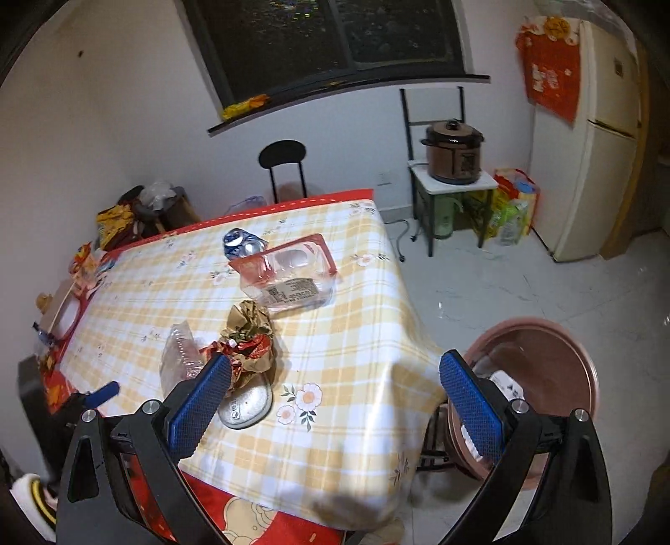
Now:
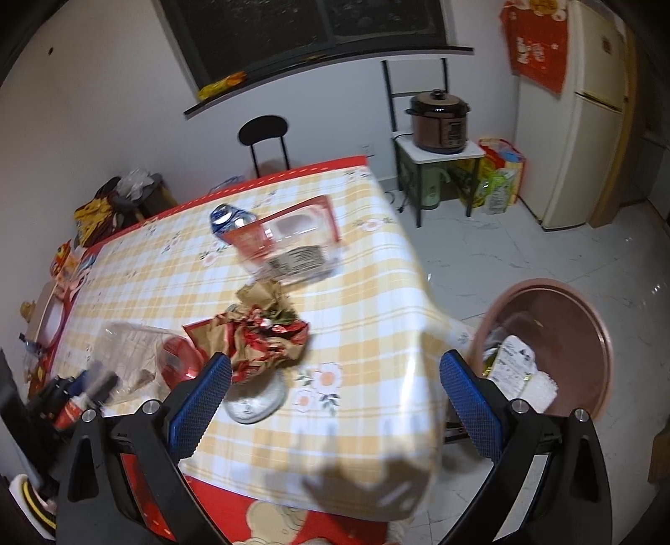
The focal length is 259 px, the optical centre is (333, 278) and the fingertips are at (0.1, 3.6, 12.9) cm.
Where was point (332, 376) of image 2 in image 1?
[312, 396]
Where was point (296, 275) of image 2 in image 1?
[292, 302]
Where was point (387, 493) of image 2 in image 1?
[348, 505]
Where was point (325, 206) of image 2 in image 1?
[319, 243]
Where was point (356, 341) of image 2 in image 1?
[336, 367]
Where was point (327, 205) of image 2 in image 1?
[321, 243]
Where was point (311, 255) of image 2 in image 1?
[305, 286]
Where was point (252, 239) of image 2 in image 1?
[254, 268]
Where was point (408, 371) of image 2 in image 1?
[376, 398]
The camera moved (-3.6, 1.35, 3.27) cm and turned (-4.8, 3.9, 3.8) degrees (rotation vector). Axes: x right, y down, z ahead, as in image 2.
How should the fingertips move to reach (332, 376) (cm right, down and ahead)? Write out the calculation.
In image 1: (312, 396)
Lens distortion: small
Corrected for the turn = (312, 396) rotated by (4.8, -3.9, -3.8) degrees = (302, 373)
Shift in x = 302 − 332 = -30 px
Pixels from centre = 302 − 333 = -31 px
Depth = (focal length × move right − pixels from centre × move ahead) / shift = (259 × (-3.6) − (-31) × 3.27) / (-30) = (-932.4 − (-101.37)) / (-30) = -831.03 / (-30) = 27.7 cm
Right of the camera ≈ -0.1 cm
Down from the camera ≈ 11.0 cm
Offset = (right, down, depth) − fingertips = (-0.1, 11.0, 27.7) − (0.1, 3.6, 12.9) = (-0.2, 7.4, 14.8) cm
Would the fingertips close on that exact spot? no
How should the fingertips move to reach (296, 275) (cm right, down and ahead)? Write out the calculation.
In image 1: (292, 302)
Lens distortion: small
Corrected for the turn = (292, 302) rotated by (4.8, -3.9, -3.8) degrees = (275, 284)
Shift in x = 275 − 296 = -21 px
Pixels from centre = 275 − 333 = -58 px
Depth = (focal length × move right − pixels from centre × move ahead) / shift = (259 × (-3.6) − (-58) × 3.27) / (-21) = (-932.4 − (-189.66)) / (-21) = -742.74 / (-21) = 35.4 cm
Right of the camera = (x − centre x) × depth / focal length = (296 − 333) × 35.4 / 259 = -5.1 cm
Down from the camera = (y − centre y) × depth / focal length = (275 − 278) × 35.4 / 259 = -0.4 cm
Offset = (right, down, depth) − fingertips = (-5.1, -0.4, 35.4) − (0.1, 3.6, 12.9) = (-5.2, -4.0, 22.5) cm
Would the fingertips close on that exact spot? no
